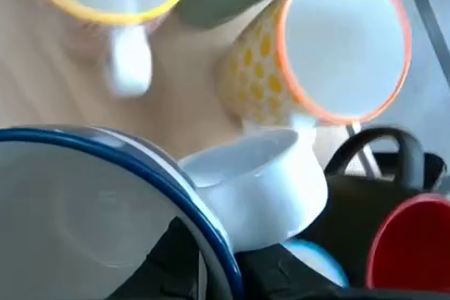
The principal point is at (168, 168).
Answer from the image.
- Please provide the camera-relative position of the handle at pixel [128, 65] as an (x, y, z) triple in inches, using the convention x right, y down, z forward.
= (-0.9, -1.9, 6.5)
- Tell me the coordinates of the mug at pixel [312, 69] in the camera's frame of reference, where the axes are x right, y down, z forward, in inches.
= (2.8, -2.1, 7.3)
